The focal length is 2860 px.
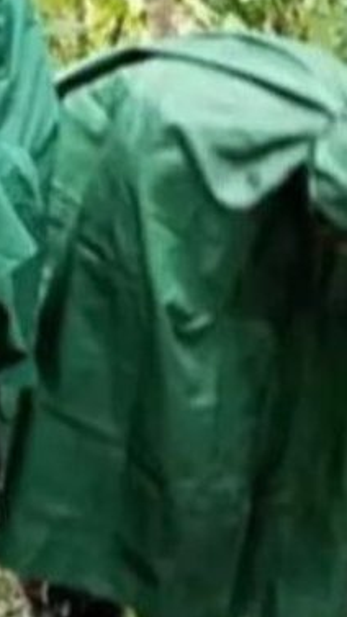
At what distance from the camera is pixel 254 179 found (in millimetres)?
3653

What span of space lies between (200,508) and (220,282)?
0.31 meters

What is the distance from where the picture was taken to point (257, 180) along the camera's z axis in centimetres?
365

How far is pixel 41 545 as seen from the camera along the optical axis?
3.80 metres

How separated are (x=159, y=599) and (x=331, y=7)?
7.64ft

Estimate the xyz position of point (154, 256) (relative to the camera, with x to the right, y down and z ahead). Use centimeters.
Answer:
(-2, -7, 368)

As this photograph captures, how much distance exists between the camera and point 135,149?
3.71 m

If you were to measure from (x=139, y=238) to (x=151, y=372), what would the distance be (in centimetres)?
18

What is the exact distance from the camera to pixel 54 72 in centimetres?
383

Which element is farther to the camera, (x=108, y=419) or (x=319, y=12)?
(x=319, y=12)

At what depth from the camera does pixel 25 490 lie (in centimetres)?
379

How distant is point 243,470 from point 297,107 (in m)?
0.50

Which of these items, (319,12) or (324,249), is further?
(319,12)

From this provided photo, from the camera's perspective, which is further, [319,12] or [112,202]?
[319,12]

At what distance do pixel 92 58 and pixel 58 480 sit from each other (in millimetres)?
599

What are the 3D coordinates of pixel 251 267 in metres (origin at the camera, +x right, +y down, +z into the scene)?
(0.10, -0.05, 3.73)

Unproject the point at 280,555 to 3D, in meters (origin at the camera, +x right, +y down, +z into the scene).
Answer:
(0.15, 0.34, 3.92)

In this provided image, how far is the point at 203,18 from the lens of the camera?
6383mm

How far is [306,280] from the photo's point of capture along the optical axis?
12.4 ft

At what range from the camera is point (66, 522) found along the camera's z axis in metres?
3.80

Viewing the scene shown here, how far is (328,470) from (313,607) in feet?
0.63
